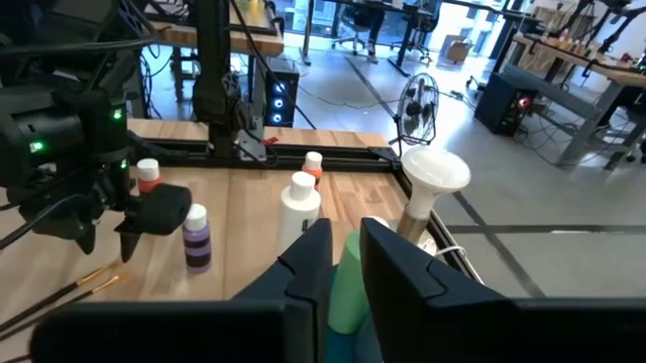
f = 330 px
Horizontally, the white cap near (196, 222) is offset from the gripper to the left.
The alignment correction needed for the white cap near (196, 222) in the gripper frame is 6.3 inches to the left and 5.2 inches down.
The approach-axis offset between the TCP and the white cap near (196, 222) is 10.0 inches.
